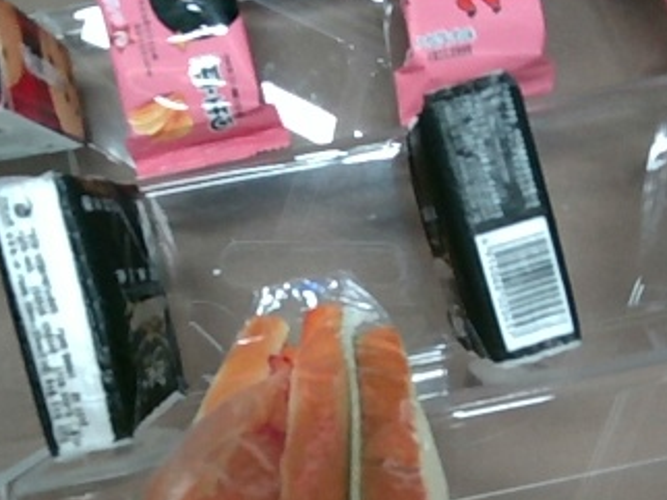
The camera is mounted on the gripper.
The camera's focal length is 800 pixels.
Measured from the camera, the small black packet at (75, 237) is 20.6cm away.
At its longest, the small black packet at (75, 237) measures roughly 7.0cm.
